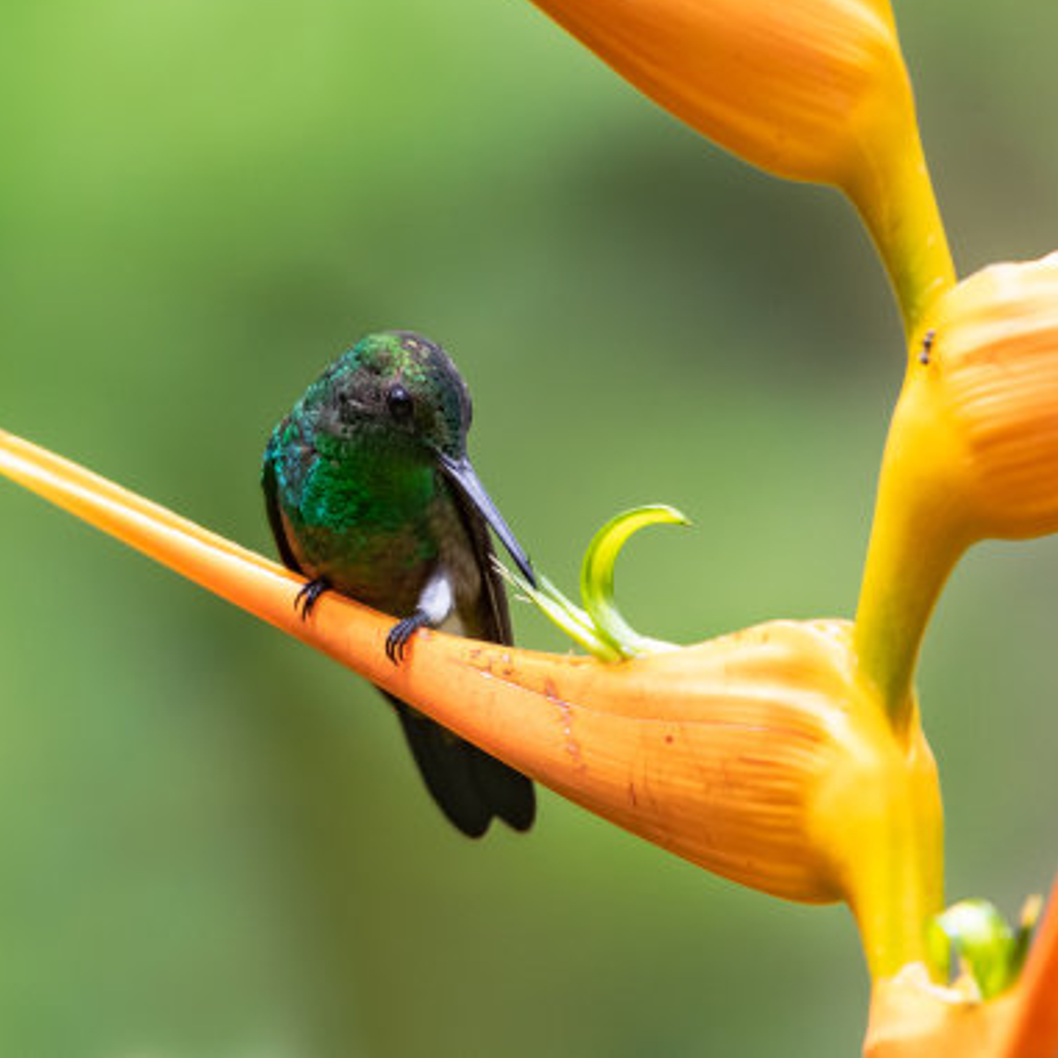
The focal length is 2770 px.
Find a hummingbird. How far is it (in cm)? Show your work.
Position in the image: (398, 531)
Edge pixels: (348, 354), (487, 826)
Apparent size = √((487 − 348)² + (826 − 354)²) = 492 px
Physical size ≈ 8.1 cm
Depth = focal length × physical size / apparent size = 2770 × 8.1 / 492 = 45.6 cm
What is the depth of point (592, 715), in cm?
31.8
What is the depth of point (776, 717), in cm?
30.6
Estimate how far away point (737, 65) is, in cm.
29.9
